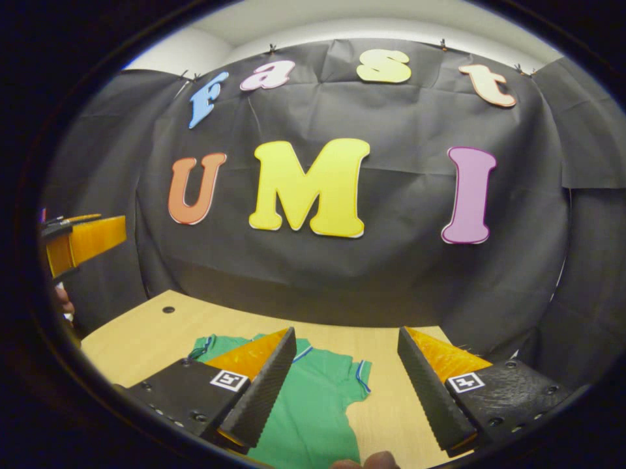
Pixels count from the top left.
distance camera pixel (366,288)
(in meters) 0.562
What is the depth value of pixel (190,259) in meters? 0.696
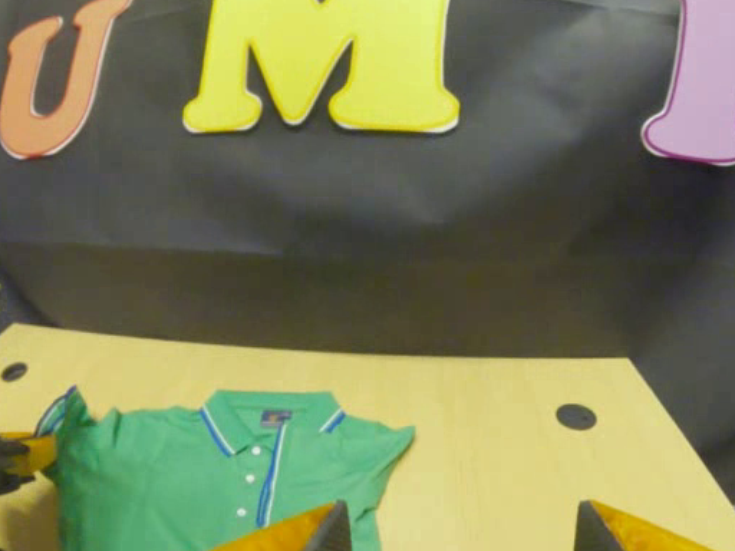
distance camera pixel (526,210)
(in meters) 0.503
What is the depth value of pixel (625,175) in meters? 0.464
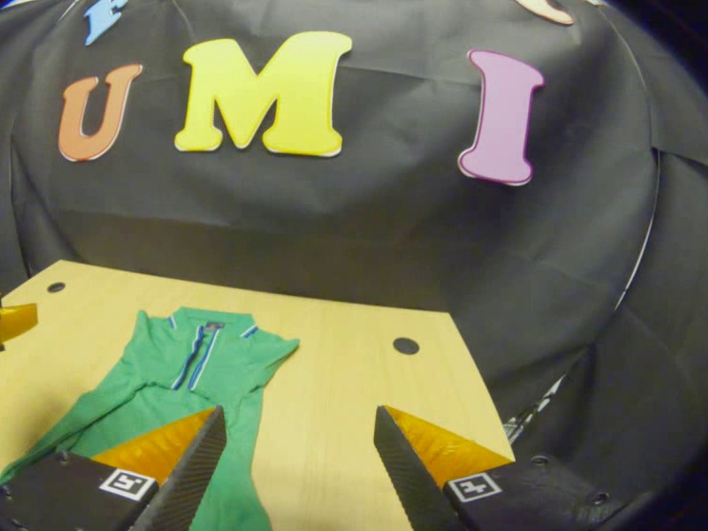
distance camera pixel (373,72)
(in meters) 0.451
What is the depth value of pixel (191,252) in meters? 0.606
